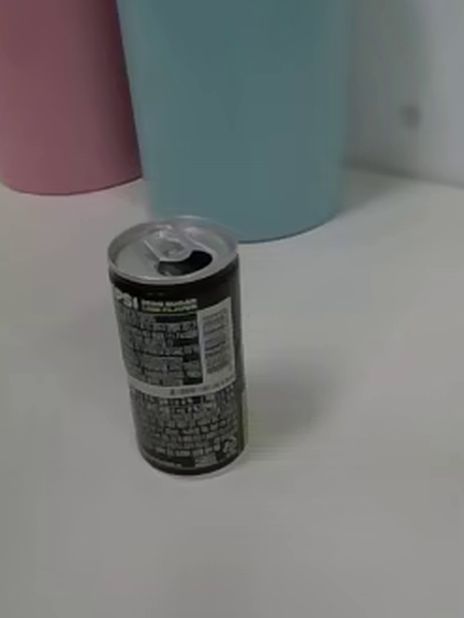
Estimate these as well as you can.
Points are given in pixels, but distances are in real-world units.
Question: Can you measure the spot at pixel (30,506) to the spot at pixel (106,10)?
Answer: Somewhere around 36.8 centimeters.

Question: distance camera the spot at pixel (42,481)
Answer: The camera is 32.8 centimeters from the spot at pixel (42,481).

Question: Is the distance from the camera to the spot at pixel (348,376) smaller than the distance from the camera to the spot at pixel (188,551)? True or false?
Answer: false

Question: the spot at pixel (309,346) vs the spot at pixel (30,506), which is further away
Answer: I think the spot at pixel (309,346).

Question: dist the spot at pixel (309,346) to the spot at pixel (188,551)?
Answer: Around 14.8 centimeters.

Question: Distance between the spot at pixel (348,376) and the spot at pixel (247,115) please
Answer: About 18.2 centimeters apart.

